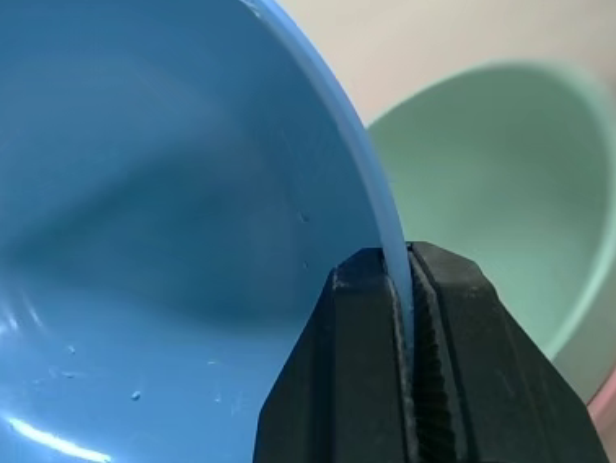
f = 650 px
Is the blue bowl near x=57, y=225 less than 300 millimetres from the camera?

yes

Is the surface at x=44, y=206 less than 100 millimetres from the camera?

no

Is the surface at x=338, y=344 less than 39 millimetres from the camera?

no

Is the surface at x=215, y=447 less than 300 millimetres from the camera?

yes

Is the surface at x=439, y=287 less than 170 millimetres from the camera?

yes

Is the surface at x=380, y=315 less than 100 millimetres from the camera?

yes

